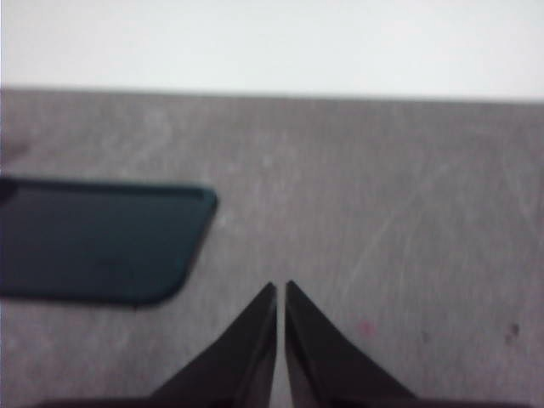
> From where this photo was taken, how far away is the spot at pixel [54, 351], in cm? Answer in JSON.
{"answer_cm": 23.7}
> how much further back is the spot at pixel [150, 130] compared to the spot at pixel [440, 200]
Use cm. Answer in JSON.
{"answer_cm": 14.8}
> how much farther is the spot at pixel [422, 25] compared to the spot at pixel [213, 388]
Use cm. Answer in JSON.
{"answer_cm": 54.7}
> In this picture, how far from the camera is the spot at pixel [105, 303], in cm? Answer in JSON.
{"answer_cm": 26.9}
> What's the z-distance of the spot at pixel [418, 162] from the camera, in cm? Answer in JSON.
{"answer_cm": 45.6}
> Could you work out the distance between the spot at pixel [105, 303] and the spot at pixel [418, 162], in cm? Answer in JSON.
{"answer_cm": 36.2}
